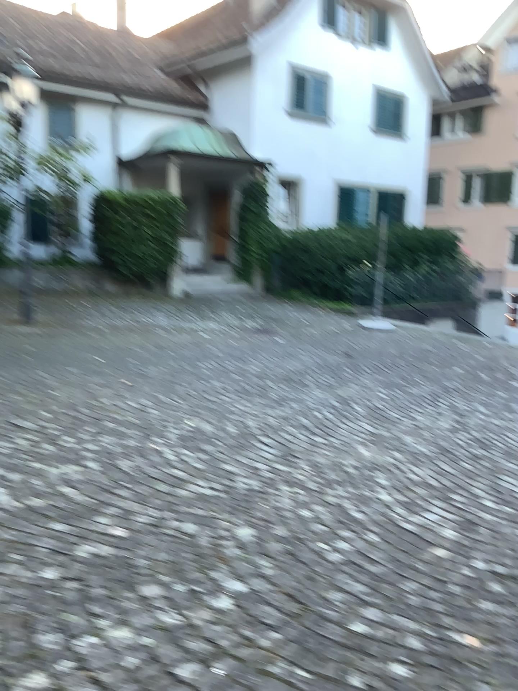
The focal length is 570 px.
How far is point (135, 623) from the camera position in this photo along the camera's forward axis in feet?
6.59

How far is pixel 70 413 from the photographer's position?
173 inches

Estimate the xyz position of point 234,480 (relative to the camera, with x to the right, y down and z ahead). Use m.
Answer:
(-0.14, 0.85, 3.41)

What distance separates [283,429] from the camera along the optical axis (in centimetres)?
454

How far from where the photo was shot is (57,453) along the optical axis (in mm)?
3564

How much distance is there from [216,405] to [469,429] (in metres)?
2.18

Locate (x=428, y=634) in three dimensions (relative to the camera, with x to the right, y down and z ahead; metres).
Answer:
(0.63, 1.09, 2.11)

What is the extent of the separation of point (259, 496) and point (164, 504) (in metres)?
0.54

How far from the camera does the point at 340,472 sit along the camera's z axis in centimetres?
373

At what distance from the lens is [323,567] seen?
2520 millimetres

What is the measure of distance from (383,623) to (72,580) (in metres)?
1.20

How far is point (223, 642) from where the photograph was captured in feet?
6.43

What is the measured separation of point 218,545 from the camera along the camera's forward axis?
2.62 m

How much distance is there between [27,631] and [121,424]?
2.36 meters

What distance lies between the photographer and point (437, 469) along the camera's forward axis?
154 inches

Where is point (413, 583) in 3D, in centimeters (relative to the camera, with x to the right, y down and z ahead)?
(66, 105, 246)

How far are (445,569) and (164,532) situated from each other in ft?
4.25

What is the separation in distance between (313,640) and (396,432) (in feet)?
9.49
